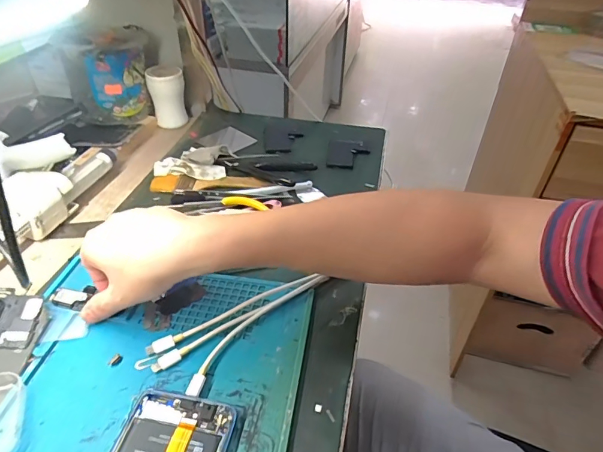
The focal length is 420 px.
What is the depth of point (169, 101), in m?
0.625
